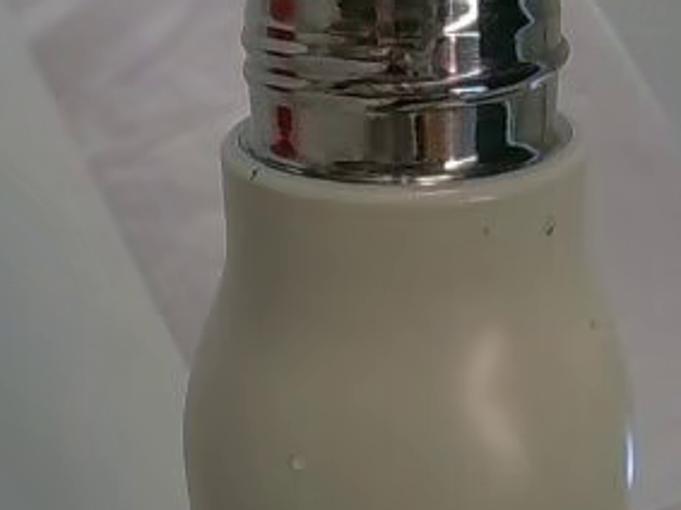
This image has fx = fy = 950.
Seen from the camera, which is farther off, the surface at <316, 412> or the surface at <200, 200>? I think the surface at <200, 200>.
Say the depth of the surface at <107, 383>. I'd say 44.0 centimetres.
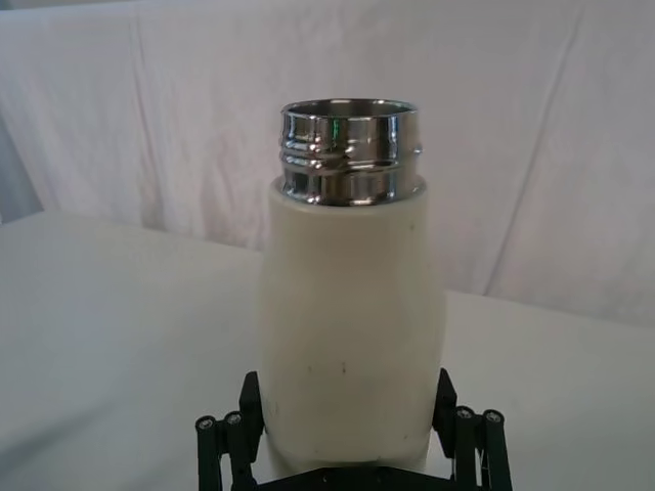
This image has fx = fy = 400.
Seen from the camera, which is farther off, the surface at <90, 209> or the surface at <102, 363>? I think the surface at <90, 209>.
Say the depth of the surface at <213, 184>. I'd say 60.8 centimetres.
